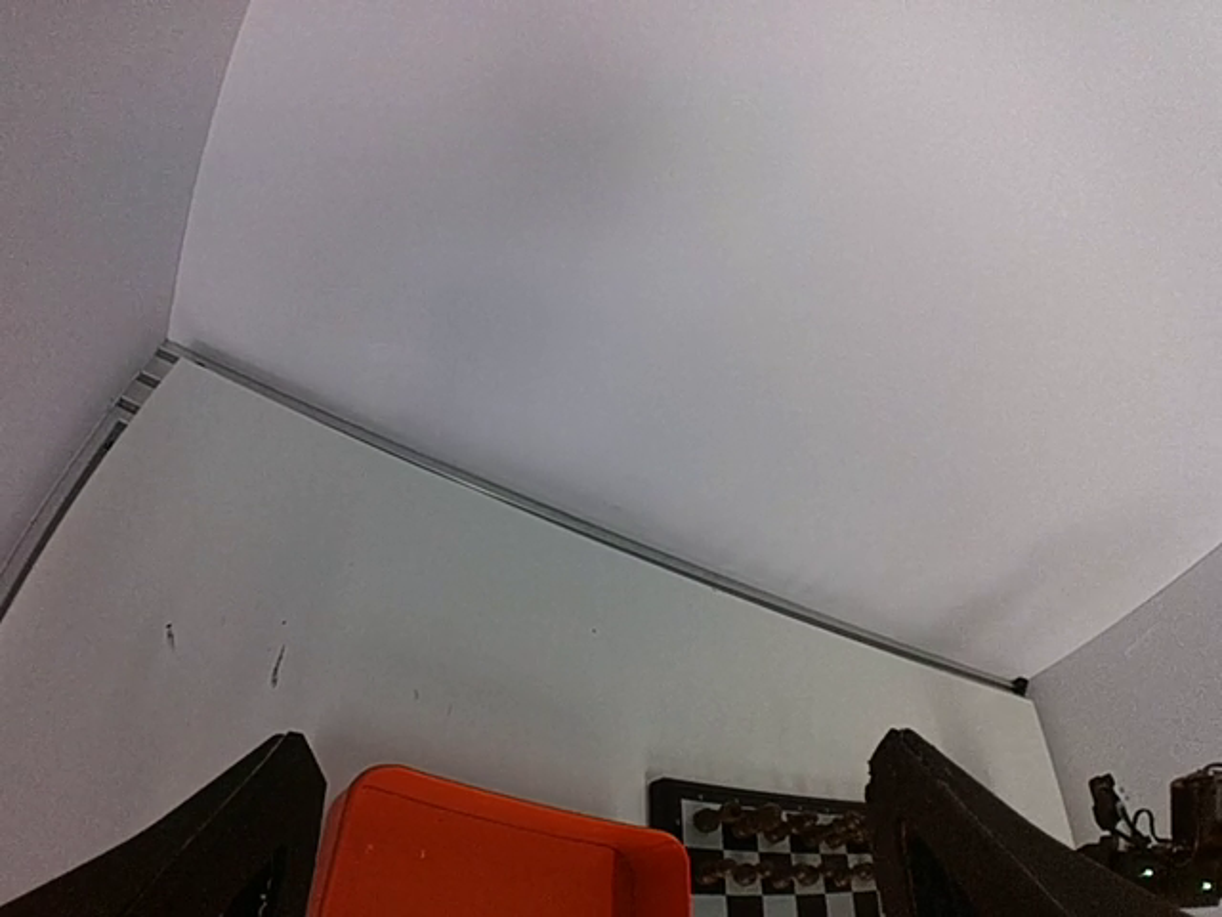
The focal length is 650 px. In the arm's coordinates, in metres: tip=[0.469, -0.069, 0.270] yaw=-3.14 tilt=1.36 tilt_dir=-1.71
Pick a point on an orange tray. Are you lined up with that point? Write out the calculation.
Orange tray: pixel (422, 845)
Spot straight below the gripper: (302, 913)
Gap right in the picture ≈ 0.055 m
Gap up in the picture ≈ 0.051 m
Picture right, in the arm's axes = (cos(yaw), sin(yaw)) = (cos(-3.14), sin(-3.14)) = (-1.000, -0.002)
Picture up, in the arm's axes = (-sin(yaw), cos(yaw)) = (0.002, -1.000)
Move = gap right × picture right + gap up × picture up = 0.055 × (-1.000, -0.002) + 0.051 × (0.002, -1.000) = (-0.055, -0.051) m
Target = tip + move = (0.469, -0.069) + (-0.055, -0.051) = (0.414, -0.120) m
Distance to move = √((-0.055)² + (-0.051)²) = 0.075 m
Lined up (within 0.02 m)? 0.075 ≥ 0.02, so no
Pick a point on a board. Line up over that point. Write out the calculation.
Board: pixel (676, 801)
Spot straight below the gripper: (302, 913)
Gap right in the picture ≈ 0.213 m
Gap up in the picture ≈ 0.105 m
Picture right, in the arm's axes = (cos(yaw), sin(yaw)) = (cos(-3.14), sin(-3.14)) = (-1.000, -0.002)
Picture up, in the arm's axes = (-sin(yaw), cos(yaw)) = (0.002, -1.000)
Move = gap right × picture right + gap up × picture up = 0.213 × (-1.000, -0.002) + 0.105 × (0.002, -1.000) = (-0.213, -0.105) m
Target = tip + move = (0.469, -0.069) + (-0.213, -0.105) = (0.256, -0.174) m
Distance to move = √((-0.213)² + (-0.105)²) = 0.237 m
Lined up to begin with (within 0.02 m)? 0.237 ≥ 0.02, so no
